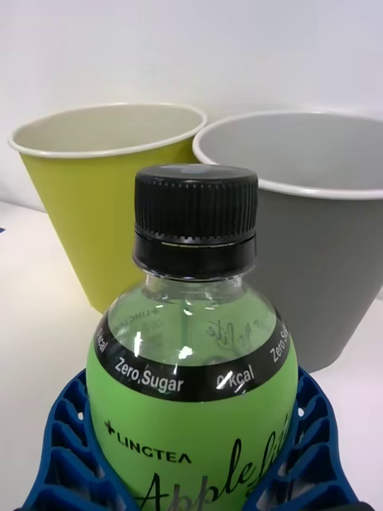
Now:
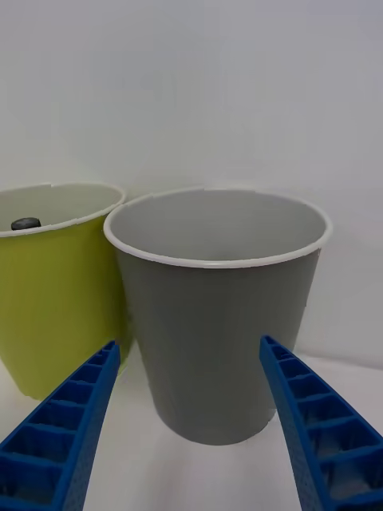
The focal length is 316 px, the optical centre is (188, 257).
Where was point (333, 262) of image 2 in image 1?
out of view
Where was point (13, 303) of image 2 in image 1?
[97, 225]
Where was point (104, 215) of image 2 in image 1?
[191, 137]
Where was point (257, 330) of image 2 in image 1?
[356, 268]
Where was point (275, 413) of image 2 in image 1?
[343, 351]
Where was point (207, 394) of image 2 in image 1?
[286, 327]
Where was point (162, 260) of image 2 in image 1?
[273, 186]
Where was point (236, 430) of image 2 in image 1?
[307, 363]
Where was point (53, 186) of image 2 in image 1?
[123, 105]
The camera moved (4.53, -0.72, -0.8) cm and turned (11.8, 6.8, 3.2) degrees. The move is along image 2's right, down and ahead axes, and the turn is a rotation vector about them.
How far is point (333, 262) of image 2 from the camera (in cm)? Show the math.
Match in image 1: out of view, so can't triangulate
Depth by eye: about 38.5 cm
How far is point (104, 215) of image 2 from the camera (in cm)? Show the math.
Match in image 1: (191, 137)
Lens distortion: small
Corrected for the turn = (191, 137) rotated by (-11.8, -6.8, -3.2) degrees = (149, 208)
Parallax in x = 149 - 104 = 45 px
Pixels from centre = 149 - 188 = -39 px
Depth = (focal length * move right - pixels from centre * move ahead) / parallax = (316 * 4.53 - (-39) * (-0.8)) / 45 = (1431.48 - 31.2) / 45 = 1400.28 / 45 = 31.1 cm
